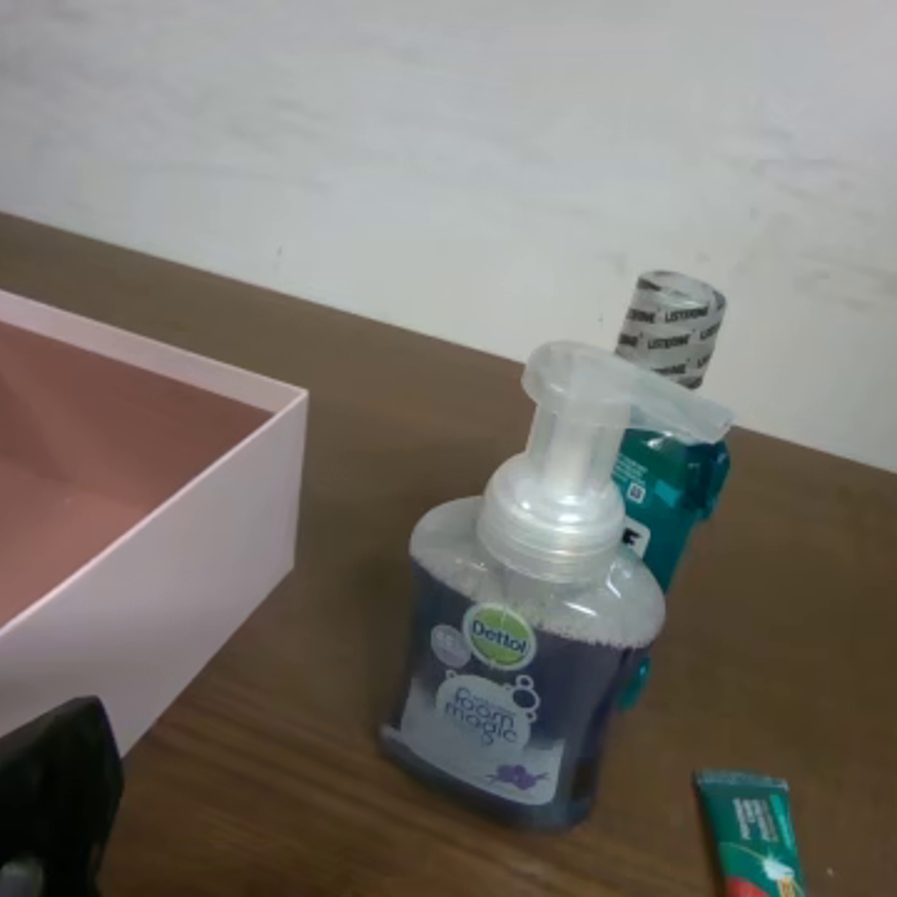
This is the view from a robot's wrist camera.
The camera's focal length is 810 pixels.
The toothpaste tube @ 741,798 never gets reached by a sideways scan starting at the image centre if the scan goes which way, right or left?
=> left
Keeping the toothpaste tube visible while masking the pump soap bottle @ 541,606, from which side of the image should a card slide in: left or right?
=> left
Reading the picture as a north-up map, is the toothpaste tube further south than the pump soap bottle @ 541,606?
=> yes
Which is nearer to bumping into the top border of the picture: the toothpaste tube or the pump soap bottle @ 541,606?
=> the pump soap bottle
